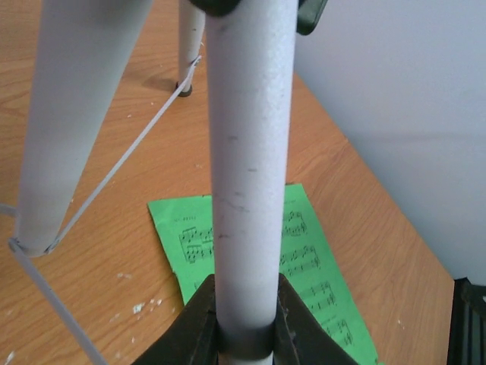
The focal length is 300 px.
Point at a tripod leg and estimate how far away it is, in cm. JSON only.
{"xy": [250, 41], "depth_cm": 3.8}
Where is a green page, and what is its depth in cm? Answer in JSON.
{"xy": [183, 220], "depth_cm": 27.2}
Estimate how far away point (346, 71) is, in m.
0.58
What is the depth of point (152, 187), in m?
0.27
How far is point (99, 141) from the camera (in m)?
0.26
